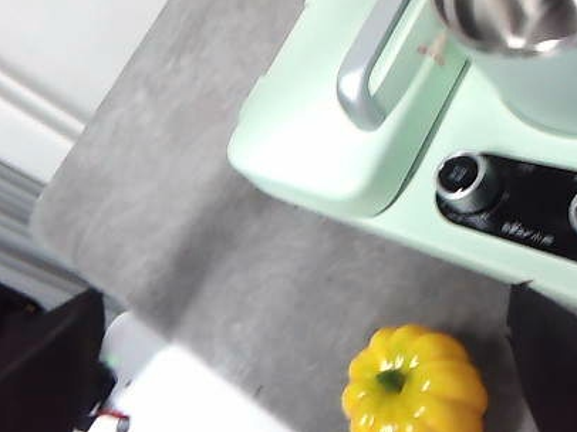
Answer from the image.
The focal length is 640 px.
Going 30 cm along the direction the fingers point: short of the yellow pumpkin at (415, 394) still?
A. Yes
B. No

B

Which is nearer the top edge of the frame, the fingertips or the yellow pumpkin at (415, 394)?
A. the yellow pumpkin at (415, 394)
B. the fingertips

B

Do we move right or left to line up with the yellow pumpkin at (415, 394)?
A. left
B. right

B

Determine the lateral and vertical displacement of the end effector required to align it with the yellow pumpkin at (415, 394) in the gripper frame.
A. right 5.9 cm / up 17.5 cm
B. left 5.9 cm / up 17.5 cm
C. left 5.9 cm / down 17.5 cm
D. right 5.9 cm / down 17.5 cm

D

